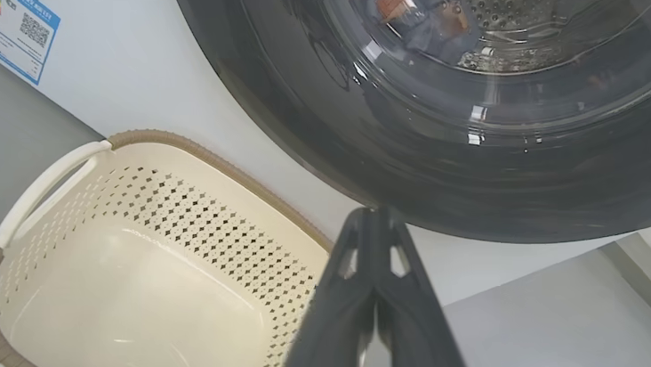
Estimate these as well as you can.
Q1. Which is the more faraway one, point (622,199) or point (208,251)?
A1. point (208,251)

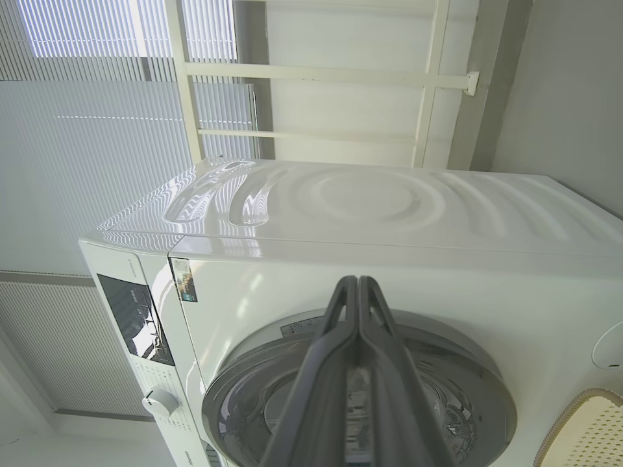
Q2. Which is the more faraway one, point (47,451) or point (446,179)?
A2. point (47,451)

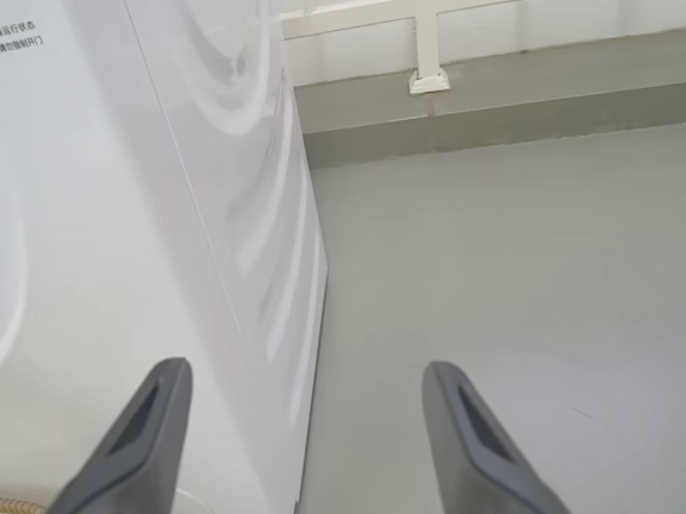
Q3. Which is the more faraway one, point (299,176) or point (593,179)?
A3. point (593,179)

